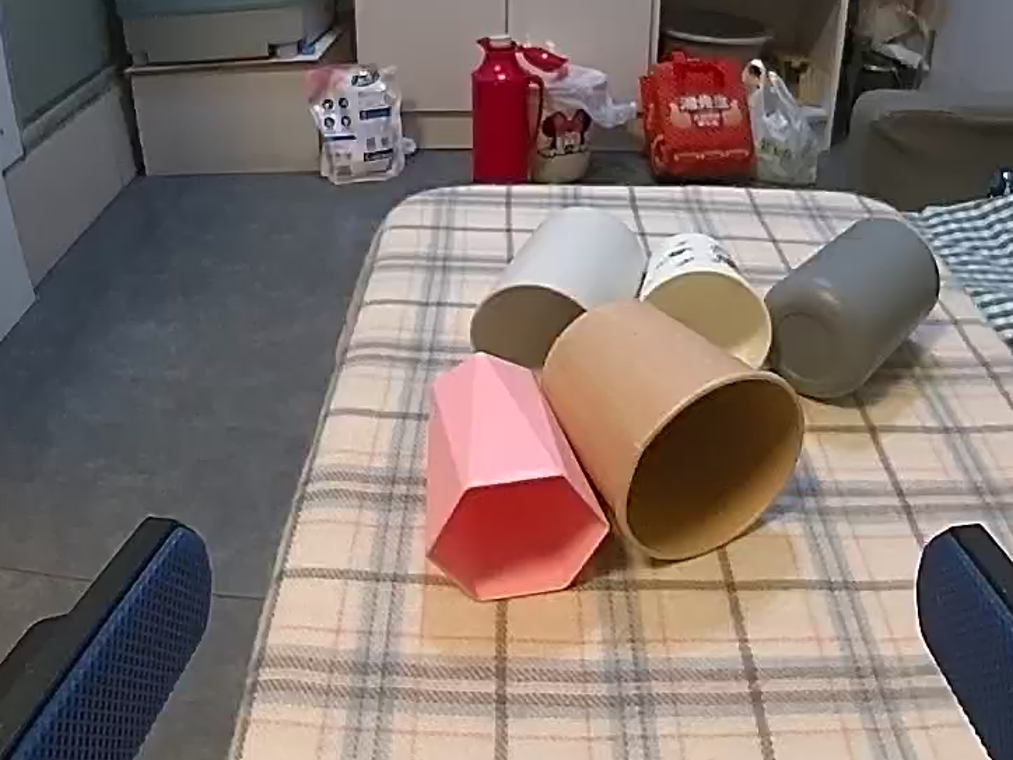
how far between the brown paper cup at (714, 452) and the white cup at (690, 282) 86 mm
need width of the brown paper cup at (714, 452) 79 mm
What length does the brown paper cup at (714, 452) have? 116 mm
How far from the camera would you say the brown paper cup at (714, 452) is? 387 mm
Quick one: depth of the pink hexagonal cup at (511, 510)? 309 mm
